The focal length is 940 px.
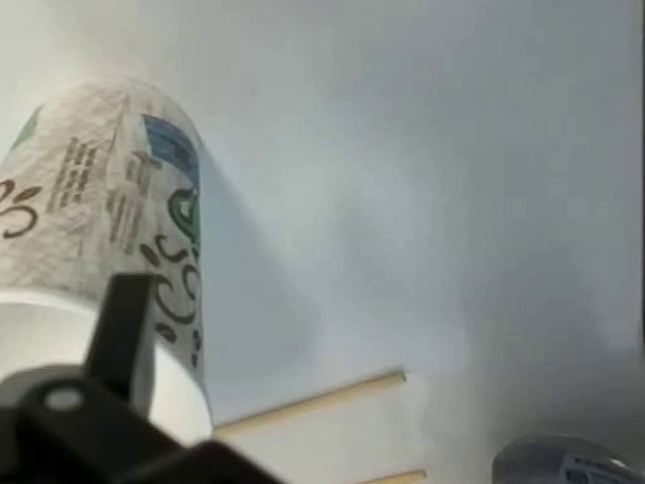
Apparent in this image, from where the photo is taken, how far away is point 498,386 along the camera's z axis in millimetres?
409

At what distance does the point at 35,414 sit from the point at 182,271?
0.485 feet

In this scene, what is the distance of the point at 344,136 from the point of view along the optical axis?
321 millimetres

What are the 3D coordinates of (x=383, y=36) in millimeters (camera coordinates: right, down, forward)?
(19, -65, 295)

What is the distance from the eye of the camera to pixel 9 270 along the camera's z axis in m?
0.225

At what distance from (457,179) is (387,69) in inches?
2.05

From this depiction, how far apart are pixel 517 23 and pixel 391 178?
7.0cm

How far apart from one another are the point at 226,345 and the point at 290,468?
91mm

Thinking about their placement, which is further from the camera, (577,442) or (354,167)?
(577,442)

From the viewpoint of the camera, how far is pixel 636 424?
424 millimetres

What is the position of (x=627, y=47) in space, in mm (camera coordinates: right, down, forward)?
(93, -60, 298)

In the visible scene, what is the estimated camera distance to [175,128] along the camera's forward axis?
0.999 ft

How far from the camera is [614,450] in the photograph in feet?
1.436

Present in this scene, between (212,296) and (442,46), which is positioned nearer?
(442,46)

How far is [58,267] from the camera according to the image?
227 millimetres

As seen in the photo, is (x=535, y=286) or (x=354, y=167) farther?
(x=535, y=286)

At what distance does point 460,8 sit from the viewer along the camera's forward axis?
28.8cm

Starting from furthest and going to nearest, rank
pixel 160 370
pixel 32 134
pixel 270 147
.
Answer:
1. pixel 270 147
2. pixel 32 134
3. pixel 160 370

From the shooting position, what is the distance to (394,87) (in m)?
0.307

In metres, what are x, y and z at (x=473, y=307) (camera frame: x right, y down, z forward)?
(0.058, 0.025, 0.377)

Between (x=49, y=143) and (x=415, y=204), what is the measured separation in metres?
0.134

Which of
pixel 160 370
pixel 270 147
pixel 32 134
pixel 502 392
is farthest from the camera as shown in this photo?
pixel 502 392

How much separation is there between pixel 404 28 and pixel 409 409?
0.191 meters
